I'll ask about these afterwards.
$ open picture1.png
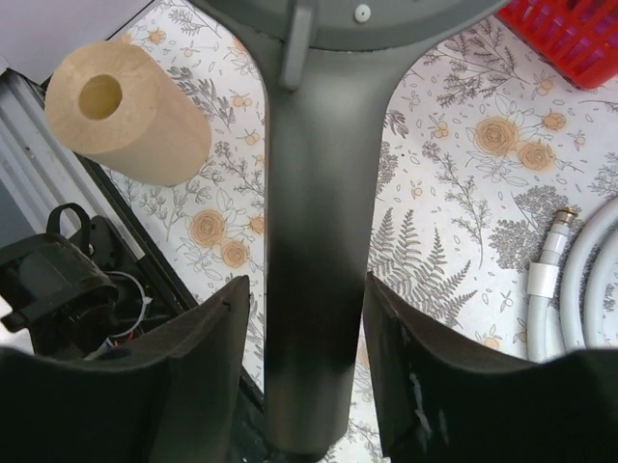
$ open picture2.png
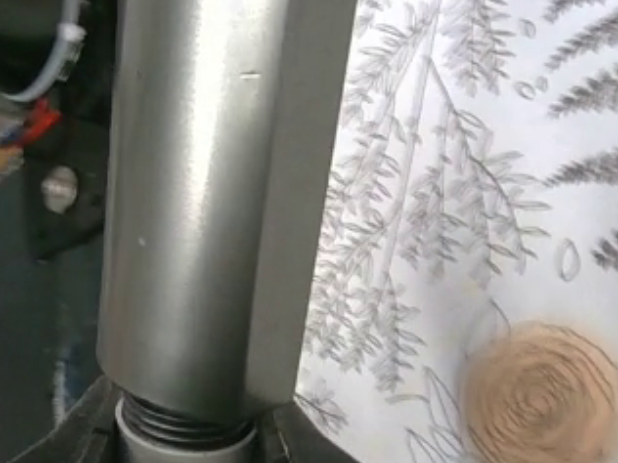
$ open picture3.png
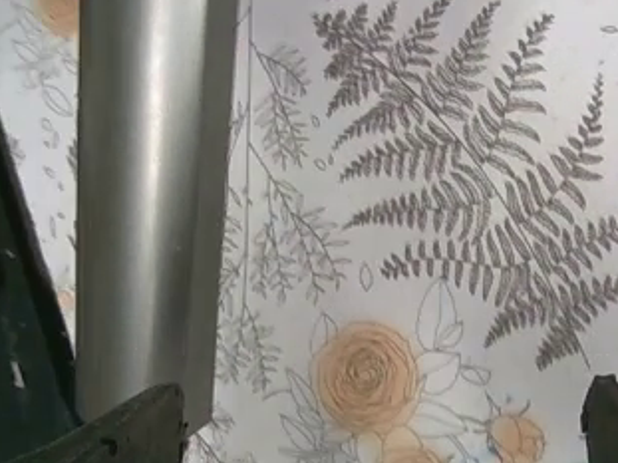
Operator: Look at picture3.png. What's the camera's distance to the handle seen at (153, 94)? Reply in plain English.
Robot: The handle seen at (153, 94) sits about 0.16 m away.
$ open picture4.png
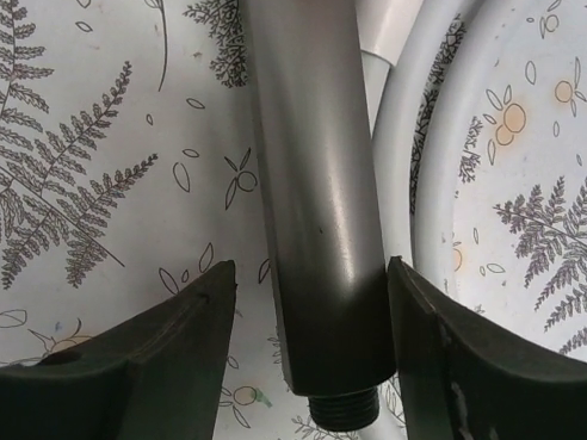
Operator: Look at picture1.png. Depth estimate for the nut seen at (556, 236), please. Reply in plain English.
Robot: Close to 0.33 m.
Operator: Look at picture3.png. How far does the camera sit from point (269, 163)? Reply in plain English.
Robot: 0.30 m from the camera.
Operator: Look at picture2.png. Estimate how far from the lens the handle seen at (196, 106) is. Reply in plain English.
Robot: About 0.09 m from the camera.
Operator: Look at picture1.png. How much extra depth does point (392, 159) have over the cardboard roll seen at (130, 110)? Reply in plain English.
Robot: Estimated 0.07 m.
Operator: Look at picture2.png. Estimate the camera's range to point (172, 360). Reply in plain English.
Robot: That's 0.10 m.
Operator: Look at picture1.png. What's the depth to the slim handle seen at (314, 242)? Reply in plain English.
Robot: The depth is 0.11 m.
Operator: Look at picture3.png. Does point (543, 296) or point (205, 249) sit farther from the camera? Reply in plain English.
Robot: Point (543, 296) is the more distant one.
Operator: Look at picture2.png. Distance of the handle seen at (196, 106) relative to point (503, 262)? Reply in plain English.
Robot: They're about 0.13 m apart.
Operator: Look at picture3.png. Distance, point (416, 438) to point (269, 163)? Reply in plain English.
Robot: Just about 0.12 m.
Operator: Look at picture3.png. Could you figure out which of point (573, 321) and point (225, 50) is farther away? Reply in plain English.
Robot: My answer is point (573, 321).
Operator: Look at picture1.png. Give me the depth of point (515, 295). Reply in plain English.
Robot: 0.34 m from the camera.
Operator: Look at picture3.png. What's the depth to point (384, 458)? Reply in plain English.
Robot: I'd say 0.27 m.
